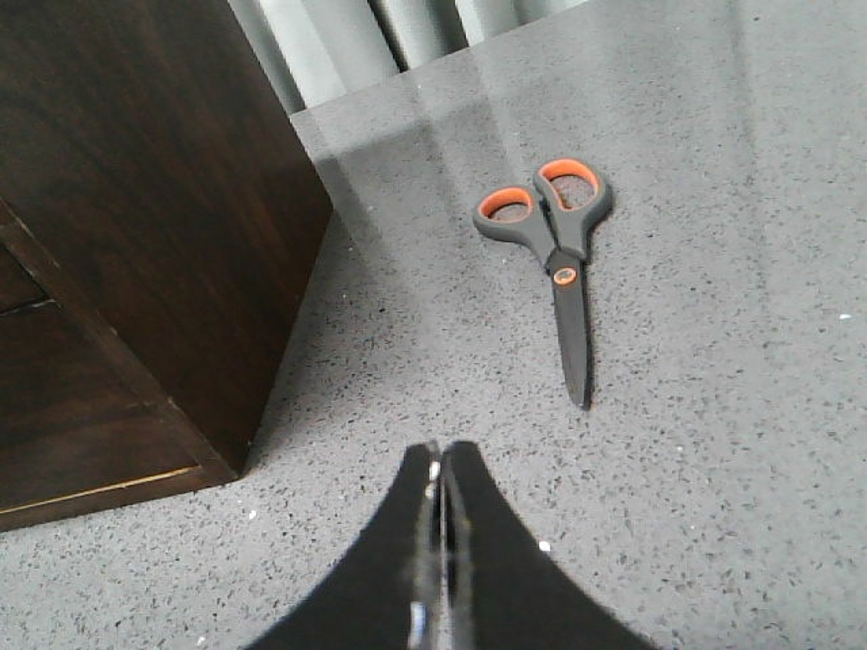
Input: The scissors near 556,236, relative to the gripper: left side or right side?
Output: Should be right.
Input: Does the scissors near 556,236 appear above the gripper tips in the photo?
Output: Yes.
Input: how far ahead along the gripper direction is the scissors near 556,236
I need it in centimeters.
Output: The scissors near 556,236 is 25.7 centimeters ahead.
